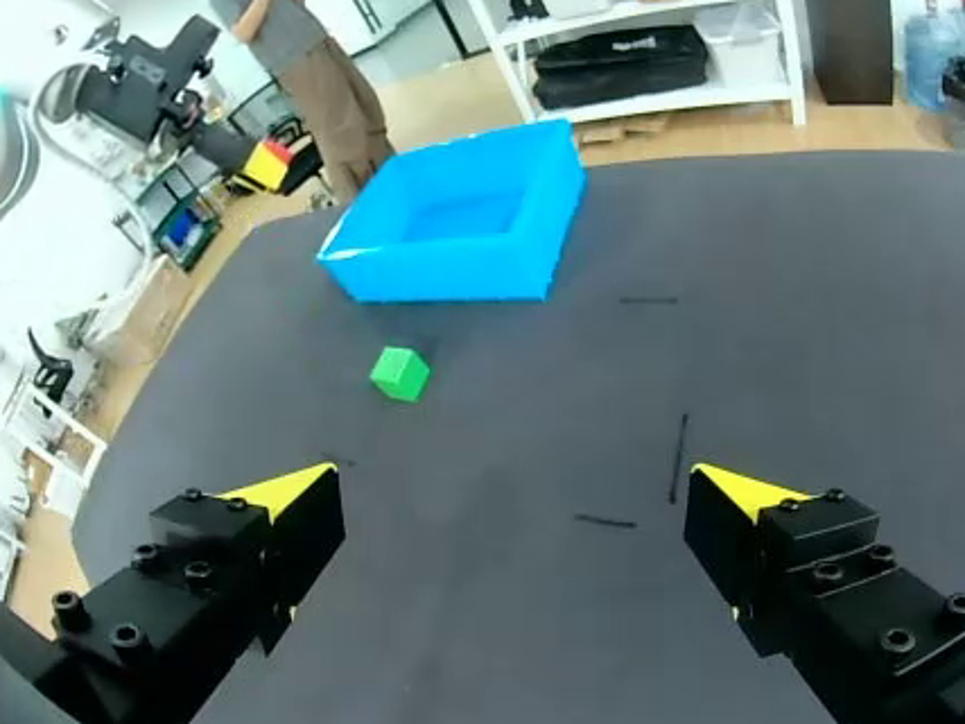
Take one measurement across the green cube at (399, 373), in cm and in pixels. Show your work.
True size ~ 4.4 cm
Edges: (376, 362), (425, 386)
Size in pixels = sqrt((425 - 376)**2 + (386 - 362)**2) = 55 px
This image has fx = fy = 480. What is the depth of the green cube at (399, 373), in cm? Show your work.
Depth = focal length * true size / size in pixels = 480 * 4.4 / 55 = 38.4 cm
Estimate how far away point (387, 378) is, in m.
0.355
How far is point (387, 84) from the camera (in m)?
3.682
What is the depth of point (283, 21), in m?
1.139
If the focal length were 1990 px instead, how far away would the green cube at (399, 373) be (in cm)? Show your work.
Depth = focal length * true size / size in pixels = 1990 * 4.4 / 55 = 159.2 cm
